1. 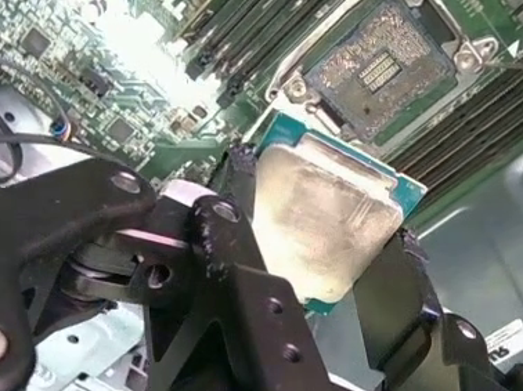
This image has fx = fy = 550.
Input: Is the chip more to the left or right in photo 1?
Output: right
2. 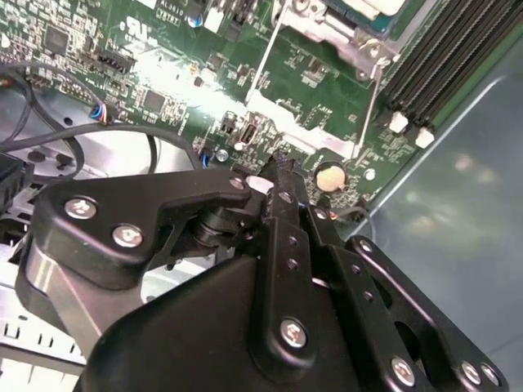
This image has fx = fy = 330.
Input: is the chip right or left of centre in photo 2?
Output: left
